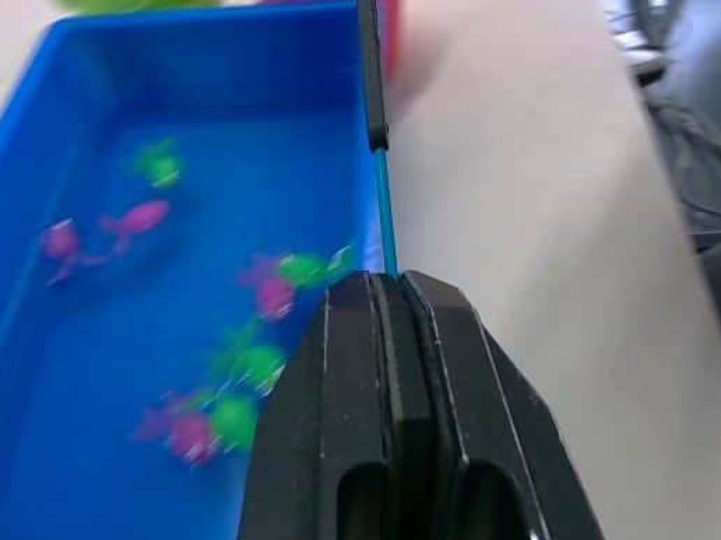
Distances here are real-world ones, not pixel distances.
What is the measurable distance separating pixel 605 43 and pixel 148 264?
0.343 metres

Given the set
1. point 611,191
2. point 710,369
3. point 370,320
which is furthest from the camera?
point 611,191

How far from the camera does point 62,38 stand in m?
0.314

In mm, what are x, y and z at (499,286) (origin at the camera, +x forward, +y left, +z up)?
(277, -70, -8)

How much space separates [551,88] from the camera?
0.363m

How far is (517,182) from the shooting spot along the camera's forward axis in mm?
318

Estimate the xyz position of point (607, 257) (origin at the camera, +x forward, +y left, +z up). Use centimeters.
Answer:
(28.1, -12.8, 0.7)

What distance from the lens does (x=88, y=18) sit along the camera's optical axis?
32.0 cm

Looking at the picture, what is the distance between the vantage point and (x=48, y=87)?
30.0 cm

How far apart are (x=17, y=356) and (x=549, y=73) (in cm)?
35.8

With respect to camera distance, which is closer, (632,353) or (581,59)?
(632,353)

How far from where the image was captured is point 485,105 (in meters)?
0.359

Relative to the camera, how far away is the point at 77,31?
0.317 m

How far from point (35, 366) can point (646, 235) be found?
0.311m

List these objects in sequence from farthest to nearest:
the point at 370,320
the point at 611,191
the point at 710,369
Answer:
the point at 611,191, the point at 710,369, the point at 370,320

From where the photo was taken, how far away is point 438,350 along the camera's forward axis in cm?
6.7

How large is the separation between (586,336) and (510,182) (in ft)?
0.347

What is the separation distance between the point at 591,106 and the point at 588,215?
95 mm

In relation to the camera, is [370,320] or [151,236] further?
[151,236]

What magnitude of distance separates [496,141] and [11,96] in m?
0.271

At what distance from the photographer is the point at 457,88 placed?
0.371 metres

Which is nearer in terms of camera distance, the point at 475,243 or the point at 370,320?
the point at 370,320

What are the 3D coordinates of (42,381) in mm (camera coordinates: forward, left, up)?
(256, 146, -51)
